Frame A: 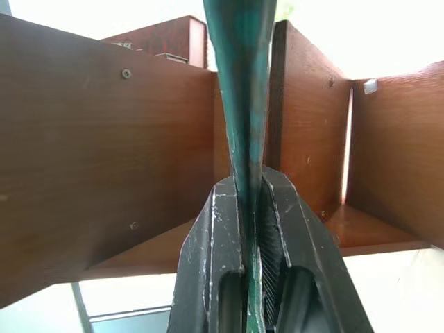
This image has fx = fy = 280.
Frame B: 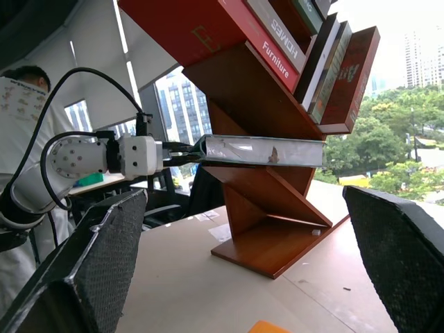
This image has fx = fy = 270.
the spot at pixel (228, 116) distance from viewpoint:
19.3 in
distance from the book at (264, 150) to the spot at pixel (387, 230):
11.3 in
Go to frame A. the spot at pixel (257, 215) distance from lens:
3.1 in
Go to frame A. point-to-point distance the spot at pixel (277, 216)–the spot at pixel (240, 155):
0.7 in
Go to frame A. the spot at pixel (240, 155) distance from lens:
2.9 in
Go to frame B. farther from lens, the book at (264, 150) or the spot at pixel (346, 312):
the book at (264, 150)
